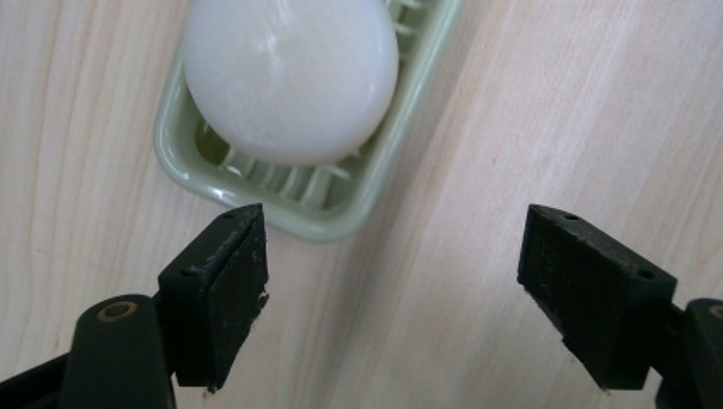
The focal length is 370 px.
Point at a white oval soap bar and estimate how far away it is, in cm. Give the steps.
Pixel: (290, 60)
Edges: (188, 82), (394, 82)
Apparent size = 394 − 188 = 206 px
Actual size ≈ 6.3 cm
Depth = focal length × actual size ÷ apparent size = 370 × 6.3 ÷ 206 = 11.3 cm
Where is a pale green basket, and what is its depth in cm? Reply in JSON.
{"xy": [318, 200], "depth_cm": 14.5}
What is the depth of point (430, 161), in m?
0.160
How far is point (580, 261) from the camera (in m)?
0.077
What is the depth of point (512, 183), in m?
0.160
